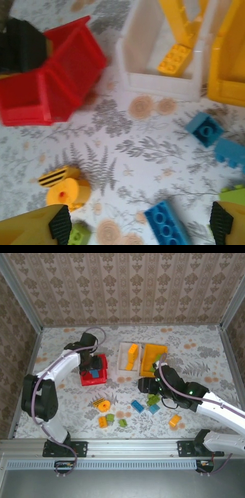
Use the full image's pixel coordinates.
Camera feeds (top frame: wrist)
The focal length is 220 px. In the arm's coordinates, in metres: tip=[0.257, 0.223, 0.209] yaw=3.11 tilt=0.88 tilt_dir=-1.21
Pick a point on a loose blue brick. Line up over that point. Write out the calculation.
Loose blue brick: pixel (167, 237)
Spot straight below the gripper: (207, 211)
Offset right in the picture ≈ -0.047 m
Offset up in the picture ≈ -0.029 m
Picture right, in the arm's axes = (cos(yaw), sin(yaw)) = (cos(3.11), sin(3.11)) = (-1.000, 0.032)
Picture up, in the arm's axes = (-sin(yaw), cos(yaw)) = (-0.032, -1.000)
Move = offset right · picture right + offset up · picture up = -0.047 · (-1.000, 0.032) + (-0.029) · (-0.032, -1.000) = (0.048, 0.027) m
Target = tip + move = (0.257, 0.223) + (0.048, 0.027) = (0.305, 0.250) m
Length of the move = √(0.048² + 0.027²) = 0.055 m
Lined up before moving (within 0.02 m)? 0.055 ≥ 0.02, so no
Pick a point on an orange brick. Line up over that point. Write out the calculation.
Orange brick: pixel (175, 57)
Spot straight below the gripper: (207, 211)
Offset right in the picture ≈ -0.016 m
Offset up in the picture ≈ 0.213 m
Picture right, in the arm's axes = (cos(yaw), sin(yaw)) = (cos(3.11), sin(3.11)) = (-1.000, 0.032)
Picture up, in the arm's axes = (-sin(yaw), cos(yaw)) = (-0.032, -1.000)
Move = offset right · picture right + offset up · picture up = -0.016 · (-1.000, 0.032) + 0.213 · (-0.032, -1.000) = (0.009, -0.214) m
Target = tip + move = (0.257, 0.223) + (0.009, -0.214) = (0.266, 0.009) m
Length of the move = √(0.009² + (-0.214)²) = 0.214 m
Lined up before moving (within 0.02 m)? 0.214 ≥ 0.02, so no
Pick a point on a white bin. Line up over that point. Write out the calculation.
White bin: pixel (161, 84)
Spot straight below the gripper: (207, 211)
Offset right in the picture ≈ -0.034 m
Offset up in the picture ≈ 0.161 m
Picture right, in the arm's axes = (cos(yaw), sin(yaw)) = (cos(3.11), sin(3.11)) = (-1.000, 0.032)
Picture up, in the arm's axes = (-sin(yaw), cos(yaw)) = (-0.032, -1.000)
Move = offset right · picture right + offset up · picture up = -0.034 · (-1.000, 0.032) + 0.161 · (-0.032, -1.000) = (0.029, -0.162) m
Target = tip + move = (0.257, 0.223) + (0.029, -0.162) = (0.286, 0.061) m
Length of the move = √(0.029² + (-0.162)²) = 0.165 m
Lined up before moving (within 0.02 m)? 0.165 ≥ 0.02, so no
